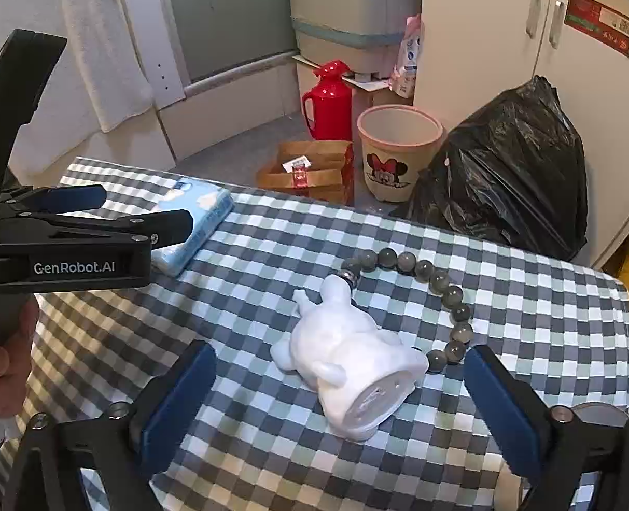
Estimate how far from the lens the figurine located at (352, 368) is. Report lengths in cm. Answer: 11.5
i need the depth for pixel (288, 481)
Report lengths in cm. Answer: 12.5
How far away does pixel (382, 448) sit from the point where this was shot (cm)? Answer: 13.1
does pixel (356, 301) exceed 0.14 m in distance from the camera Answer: yes
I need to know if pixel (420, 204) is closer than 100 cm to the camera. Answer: yes
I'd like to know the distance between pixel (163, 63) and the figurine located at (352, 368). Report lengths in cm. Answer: 121.5
